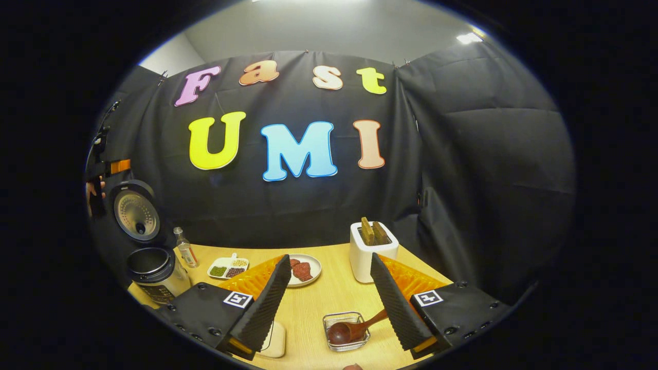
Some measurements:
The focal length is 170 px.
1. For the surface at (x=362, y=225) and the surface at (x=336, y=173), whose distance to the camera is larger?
the surface at (x=336, y=173)
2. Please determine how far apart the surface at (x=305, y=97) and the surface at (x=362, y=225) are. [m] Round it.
0.79 meters
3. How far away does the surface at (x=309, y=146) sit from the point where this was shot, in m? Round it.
0.80 meters
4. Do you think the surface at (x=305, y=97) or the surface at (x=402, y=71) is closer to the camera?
the surface at (x=305, y=97)
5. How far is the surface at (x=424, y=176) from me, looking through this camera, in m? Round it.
0.97 meters
